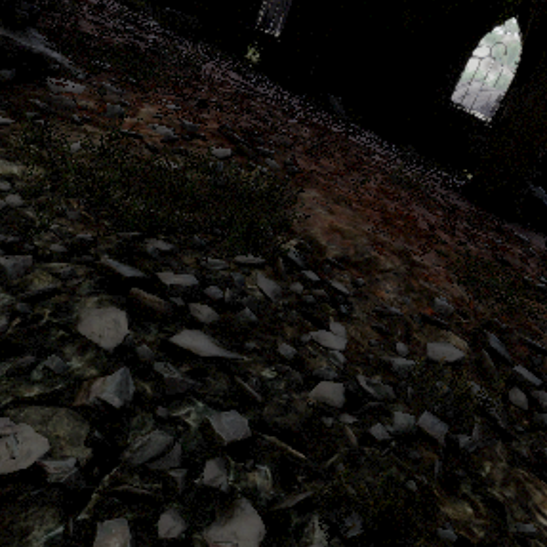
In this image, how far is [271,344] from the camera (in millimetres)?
2537

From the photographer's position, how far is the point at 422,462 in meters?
2.18

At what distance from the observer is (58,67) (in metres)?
4.58

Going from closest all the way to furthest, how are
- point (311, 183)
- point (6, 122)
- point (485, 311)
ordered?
point (485, 311) → point (6, 122) → point (311, 183)

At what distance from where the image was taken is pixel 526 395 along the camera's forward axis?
2.78m

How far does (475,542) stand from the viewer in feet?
6.30

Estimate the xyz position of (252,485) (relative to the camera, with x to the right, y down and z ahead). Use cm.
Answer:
(-6, 66, 187)

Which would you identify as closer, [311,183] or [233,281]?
[233,281]

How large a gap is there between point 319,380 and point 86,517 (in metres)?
1.07

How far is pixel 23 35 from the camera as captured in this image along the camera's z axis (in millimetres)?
4737

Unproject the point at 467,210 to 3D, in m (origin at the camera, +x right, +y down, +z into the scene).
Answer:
(1.68, -0.53, 5.11)

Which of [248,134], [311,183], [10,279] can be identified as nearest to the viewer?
[10,279]

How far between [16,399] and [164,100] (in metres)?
3.36

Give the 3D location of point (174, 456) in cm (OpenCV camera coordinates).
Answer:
(-29, 56, 187)

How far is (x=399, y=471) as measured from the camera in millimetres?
2104

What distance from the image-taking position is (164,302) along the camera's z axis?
2471mm

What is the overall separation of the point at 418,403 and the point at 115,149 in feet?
7.23

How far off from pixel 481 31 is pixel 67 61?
15.5m

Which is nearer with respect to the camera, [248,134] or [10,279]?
[10,279]

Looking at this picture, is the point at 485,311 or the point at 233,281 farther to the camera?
the point at 485,311

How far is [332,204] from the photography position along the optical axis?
4035 mm

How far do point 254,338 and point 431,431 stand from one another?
31.8 inches

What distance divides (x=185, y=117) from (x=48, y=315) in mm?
2696
